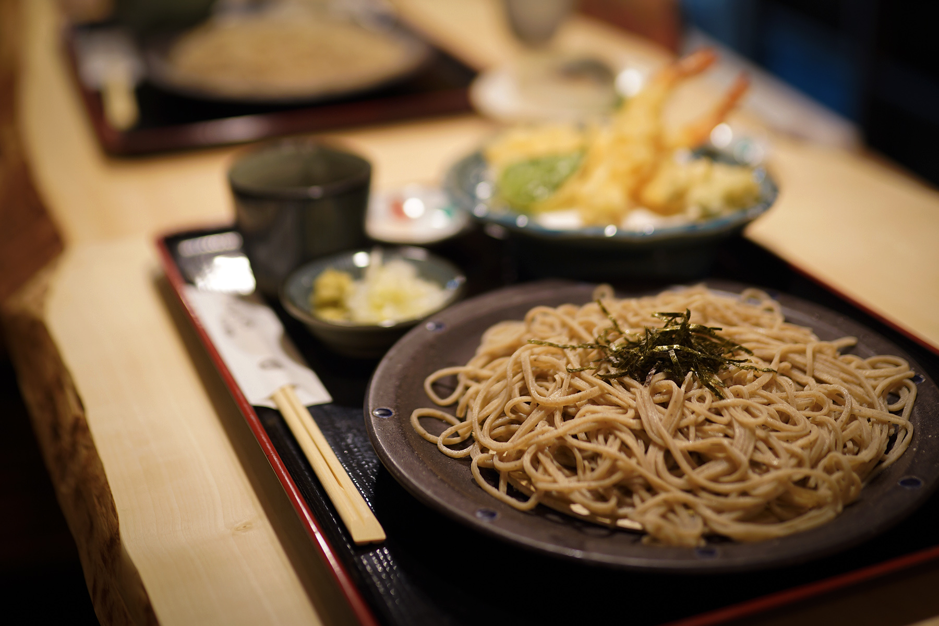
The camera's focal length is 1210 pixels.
- front-most of the wooden chopstick at pixel (329,469), the blurred background tray at pixel (269,119): wooden chopstick
- the blue-rimmed plate at pixel (602,241) max extent (mm): 168
- the dipping sauce cup at pixel (298,205) breadth (mm): 80
